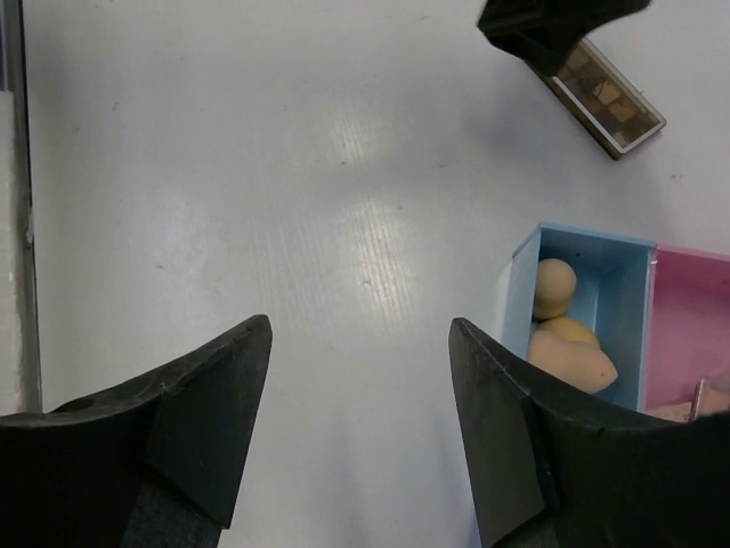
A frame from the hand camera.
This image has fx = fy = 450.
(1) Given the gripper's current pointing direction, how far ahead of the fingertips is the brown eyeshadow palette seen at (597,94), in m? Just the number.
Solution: 0.286
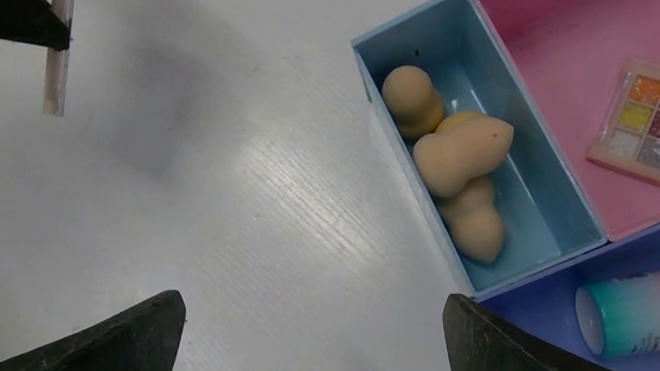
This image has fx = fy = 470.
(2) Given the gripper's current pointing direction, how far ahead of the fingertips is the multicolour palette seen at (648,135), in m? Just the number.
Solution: 0.163
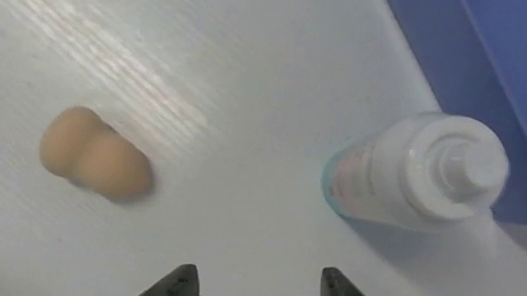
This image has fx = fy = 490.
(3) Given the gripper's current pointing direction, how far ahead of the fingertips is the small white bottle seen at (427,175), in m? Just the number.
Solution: 0.027
